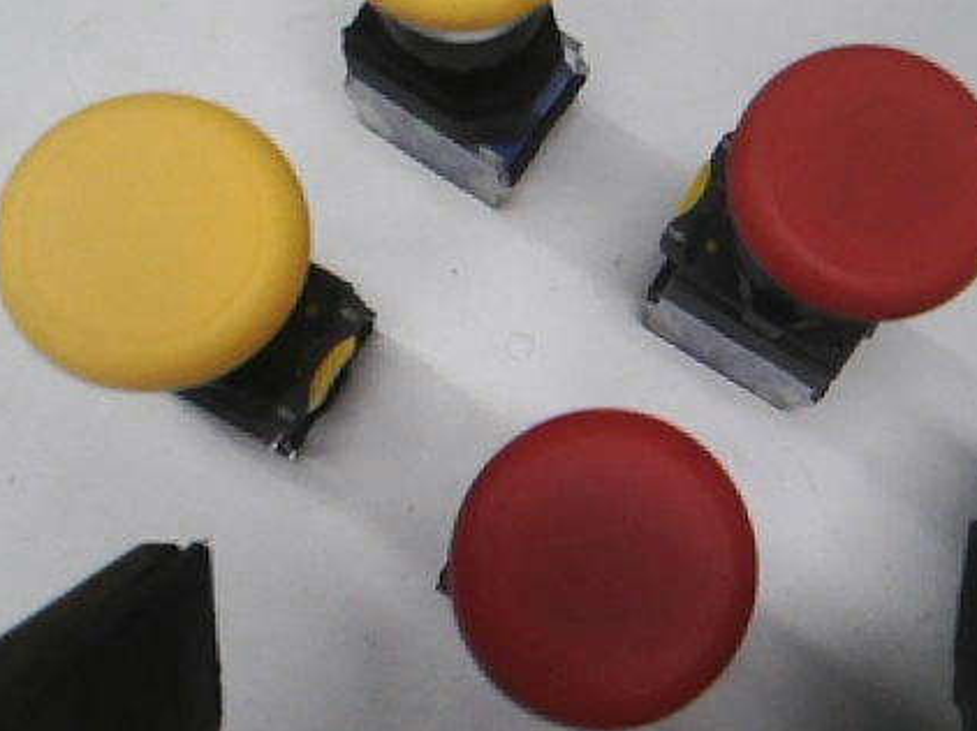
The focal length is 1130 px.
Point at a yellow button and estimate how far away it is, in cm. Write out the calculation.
Position in the image: (151, 241)
Edge pixels: (152, 96), (152, 387)
Size in the image = 387 - 96 = 291 px
Physical size ≈ 3.8 cm
Depth = focal length · physical size / size in the image = 1130 · 3.8 / 291 = 14.8 cm
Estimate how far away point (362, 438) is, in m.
0.214
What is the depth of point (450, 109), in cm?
19.4
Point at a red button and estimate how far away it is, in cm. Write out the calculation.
Position in the image: (603, 542)
Edge pixels: (493, 680), (714, 459)
Size in the image = √((714 - 493)² + (680 - 459)²) = 313 px
Physical size ≈ 3.8 cm
Depth = focal length · physical size / size in the image = 1130 · 3.8 / 313 = 13.7 cm
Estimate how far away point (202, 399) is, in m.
0.176
